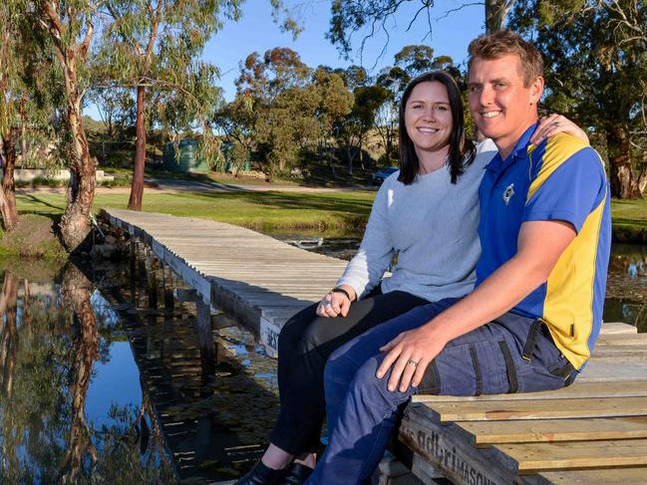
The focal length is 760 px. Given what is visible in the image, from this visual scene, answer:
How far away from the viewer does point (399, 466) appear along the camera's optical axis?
2961 millimetres

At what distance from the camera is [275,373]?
25.6ft

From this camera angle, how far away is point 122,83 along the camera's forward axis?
765 inches

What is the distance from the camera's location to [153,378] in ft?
25.4

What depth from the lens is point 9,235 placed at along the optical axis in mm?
16833

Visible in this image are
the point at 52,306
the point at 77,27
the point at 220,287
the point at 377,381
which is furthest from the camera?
the point at 77,27

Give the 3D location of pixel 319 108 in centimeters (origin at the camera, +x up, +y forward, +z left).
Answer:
(799, 4528, 24)

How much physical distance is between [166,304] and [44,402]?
191 inches

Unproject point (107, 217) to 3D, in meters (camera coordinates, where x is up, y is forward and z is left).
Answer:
(0.58, 17.86, 5.07)

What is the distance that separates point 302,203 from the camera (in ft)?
95.3

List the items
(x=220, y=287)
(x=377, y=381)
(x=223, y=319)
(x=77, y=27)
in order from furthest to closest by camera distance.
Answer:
(x=77, y=27)
(x=223, y=319)
(x=220, y=287)
(x=377, y=381)

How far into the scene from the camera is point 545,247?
250cm

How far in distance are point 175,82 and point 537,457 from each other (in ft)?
60.0

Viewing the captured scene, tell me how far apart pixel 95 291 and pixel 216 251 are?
15.1ft

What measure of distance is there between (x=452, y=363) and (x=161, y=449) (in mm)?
3810

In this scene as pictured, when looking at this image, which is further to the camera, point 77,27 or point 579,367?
point 77,27

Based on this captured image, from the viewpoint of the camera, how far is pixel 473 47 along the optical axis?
2.87 meters

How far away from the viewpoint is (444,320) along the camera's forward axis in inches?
99.6

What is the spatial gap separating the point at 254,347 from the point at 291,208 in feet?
58.7

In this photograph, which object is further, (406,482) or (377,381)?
(406,482)

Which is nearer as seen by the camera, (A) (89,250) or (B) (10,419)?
(B) (10,419)

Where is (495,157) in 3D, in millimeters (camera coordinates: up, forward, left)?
(342, 3075, -696)

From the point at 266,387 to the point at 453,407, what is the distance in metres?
4.94
